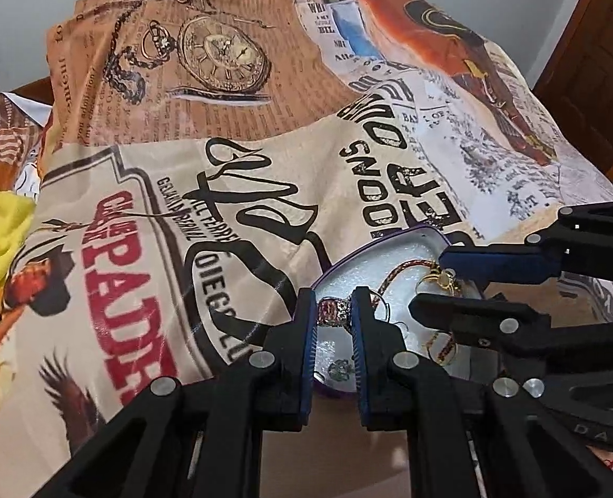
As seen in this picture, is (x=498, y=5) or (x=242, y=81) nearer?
(x=242, y=81)

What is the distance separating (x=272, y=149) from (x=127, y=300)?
19.4cm

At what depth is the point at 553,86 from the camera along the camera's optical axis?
1.374 m

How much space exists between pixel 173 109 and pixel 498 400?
0.345m

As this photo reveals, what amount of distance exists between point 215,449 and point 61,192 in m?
0.296

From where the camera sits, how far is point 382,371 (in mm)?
79

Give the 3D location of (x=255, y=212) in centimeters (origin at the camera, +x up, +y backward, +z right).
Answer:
(2.4, -20.9, -3.3)

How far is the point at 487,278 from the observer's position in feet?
0.450

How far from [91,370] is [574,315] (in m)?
0.259

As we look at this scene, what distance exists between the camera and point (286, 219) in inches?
8.05

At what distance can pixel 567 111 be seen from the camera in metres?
1.331

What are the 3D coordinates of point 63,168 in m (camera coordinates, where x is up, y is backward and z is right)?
(0.070, -0.242, -0.239)

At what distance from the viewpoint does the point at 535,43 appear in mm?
1326

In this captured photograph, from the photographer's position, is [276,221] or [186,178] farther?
[186,178]

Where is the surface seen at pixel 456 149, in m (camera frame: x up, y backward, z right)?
(0.083, -0.242, 0.126)

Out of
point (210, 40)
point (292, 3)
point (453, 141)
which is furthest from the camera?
point (292, 3)

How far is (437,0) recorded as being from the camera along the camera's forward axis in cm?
105.5

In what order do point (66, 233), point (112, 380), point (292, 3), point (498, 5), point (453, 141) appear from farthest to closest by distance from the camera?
point (498, 5) > point (292, 3) > point (453, 141) > point (66, 233) > point (112, 380)

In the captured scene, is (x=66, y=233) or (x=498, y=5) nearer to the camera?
(x=66, y=233)

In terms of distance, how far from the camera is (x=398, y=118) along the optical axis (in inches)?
10.32

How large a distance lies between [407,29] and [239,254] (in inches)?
20.72

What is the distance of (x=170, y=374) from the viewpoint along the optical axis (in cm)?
13.9

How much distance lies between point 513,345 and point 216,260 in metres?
0.142
